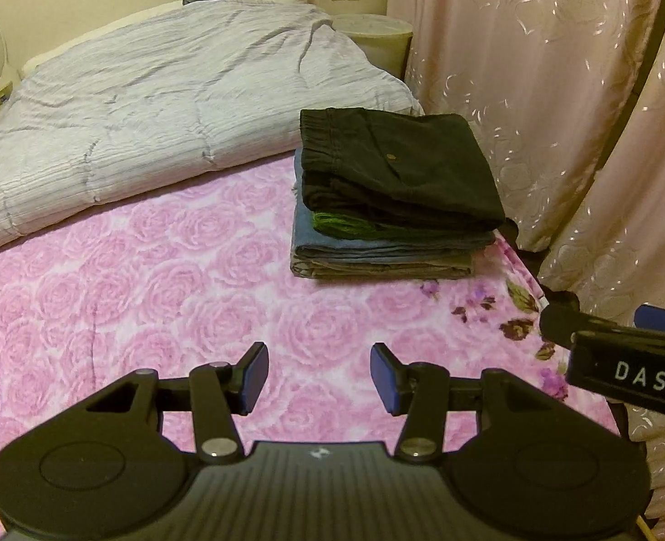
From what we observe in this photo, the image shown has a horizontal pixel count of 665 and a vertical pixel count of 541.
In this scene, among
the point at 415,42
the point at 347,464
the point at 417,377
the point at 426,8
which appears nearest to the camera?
the point at 347,464

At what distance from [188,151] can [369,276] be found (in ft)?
1.52

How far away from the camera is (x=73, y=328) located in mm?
488

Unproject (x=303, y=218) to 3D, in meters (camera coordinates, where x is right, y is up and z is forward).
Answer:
(-0.042, 0.075, 0.490)

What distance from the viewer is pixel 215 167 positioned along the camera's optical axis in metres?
0.69

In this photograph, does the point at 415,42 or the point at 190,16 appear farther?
the point at 415,42

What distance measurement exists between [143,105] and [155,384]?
980 mm

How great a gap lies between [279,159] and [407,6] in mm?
1257

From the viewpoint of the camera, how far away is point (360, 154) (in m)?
0.45

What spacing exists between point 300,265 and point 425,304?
210 millimetres

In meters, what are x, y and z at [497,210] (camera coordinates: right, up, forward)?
(0.244, 0.087, 0.452)

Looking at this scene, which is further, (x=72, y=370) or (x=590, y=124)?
(x=590, y=124)

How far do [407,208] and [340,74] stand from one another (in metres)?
0.55

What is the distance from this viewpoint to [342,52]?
34.70 inches

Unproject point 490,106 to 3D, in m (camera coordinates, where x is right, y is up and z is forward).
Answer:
(0.623, 0.635, 1.112)

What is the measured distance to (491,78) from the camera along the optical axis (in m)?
1.03

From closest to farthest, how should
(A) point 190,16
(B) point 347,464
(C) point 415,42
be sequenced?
(B) point 347,464, (A) point 190,16, (C) point 415,42

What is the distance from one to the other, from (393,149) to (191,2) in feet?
4.43

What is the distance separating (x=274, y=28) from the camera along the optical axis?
35.82 inches

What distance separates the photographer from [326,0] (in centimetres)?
141.2

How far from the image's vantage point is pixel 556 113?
2.676 feet

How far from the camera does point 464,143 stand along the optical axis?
1.719 ft

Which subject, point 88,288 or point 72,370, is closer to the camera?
point 72,370
